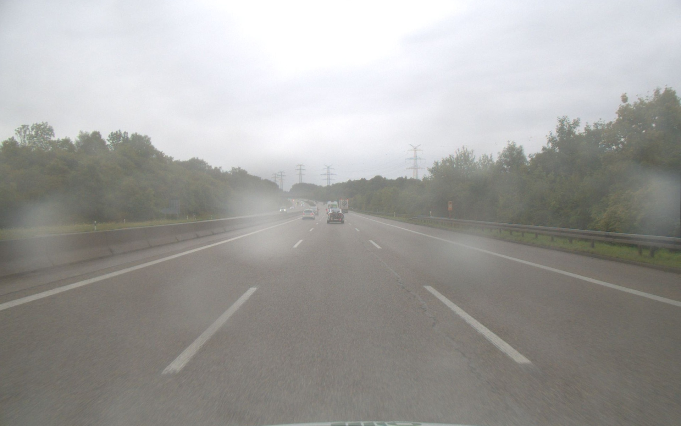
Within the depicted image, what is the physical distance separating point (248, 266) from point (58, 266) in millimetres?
4898

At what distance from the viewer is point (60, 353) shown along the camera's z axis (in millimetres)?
6115

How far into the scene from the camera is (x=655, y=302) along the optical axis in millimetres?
9770

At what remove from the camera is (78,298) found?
987cm

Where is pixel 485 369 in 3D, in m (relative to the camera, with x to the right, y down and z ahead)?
(1.38, 1.51, 5.69)

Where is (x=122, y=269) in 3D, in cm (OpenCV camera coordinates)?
(-570, 147, 1464)

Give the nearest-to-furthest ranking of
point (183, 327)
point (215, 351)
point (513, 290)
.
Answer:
point (215, 351)
point (183, 327)
point (513, 290)

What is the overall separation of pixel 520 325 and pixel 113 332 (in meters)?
5.33

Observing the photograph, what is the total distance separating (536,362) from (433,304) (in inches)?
146

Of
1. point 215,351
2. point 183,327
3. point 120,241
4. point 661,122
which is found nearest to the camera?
point 215,351

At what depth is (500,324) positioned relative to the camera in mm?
7807

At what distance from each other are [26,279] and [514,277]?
36.4 ft

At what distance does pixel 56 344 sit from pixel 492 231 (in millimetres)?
31493

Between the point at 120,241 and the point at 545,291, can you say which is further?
the point at 120,241

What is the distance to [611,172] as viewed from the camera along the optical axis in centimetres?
2895

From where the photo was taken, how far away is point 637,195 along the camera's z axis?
25.6m

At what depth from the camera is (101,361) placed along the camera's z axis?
19.2 feet

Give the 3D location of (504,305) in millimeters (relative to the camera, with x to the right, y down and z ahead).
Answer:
(2610, 1508, 9407)

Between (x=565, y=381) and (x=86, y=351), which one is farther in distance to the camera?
(x=86, y=351)

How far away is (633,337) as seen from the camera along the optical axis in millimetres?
7092

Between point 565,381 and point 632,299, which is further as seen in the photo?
point 632,299

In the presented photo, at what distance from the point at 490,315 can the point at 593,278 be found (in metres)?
5.85

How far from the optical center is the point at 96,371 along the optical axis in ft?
18.1
